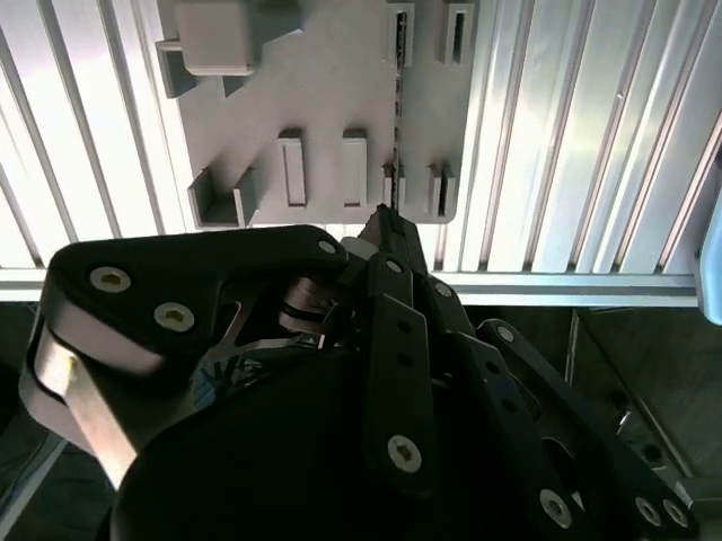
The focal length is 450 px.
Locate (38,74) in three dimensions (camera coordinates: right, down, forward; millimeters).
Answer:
(-229, -137, 315)

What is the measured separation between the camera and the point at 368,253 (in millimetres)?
139

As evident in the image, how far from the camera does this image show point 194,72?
18.2cm

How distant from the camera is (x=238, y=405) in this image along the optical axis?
0.232 feet

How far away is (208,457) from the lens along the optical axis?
0.061 m

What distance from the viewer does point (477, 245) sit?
385mm

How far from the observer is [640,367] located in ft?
4.663

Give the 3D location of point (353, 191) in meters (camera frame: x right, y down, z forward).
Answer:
(-0.005, -0.058, 0.344)

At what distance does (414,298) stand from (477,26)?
0.240 m

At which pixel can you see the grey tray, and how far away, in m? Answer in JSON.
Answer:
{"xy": [328, 79], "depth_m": 0.310}

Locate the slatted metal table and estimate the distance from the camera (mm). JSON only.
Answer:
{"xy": [587, 134], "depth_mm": 333}

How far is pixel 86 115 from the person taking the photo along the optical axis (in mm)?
330

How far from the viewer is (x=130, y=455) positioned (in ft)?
0.220

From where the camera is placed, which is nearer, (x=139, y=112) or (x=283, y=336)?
(x=283, y=336)

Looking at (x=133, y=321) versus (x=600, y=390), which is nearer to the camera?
(x=133, y=321)

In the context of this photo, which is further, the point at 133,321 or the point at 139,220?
the point at 139,220

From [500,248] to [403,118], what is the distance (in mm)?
143

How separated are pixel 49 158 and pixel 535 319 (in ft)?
4.444

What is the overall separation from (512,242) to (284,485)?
355 millimetres
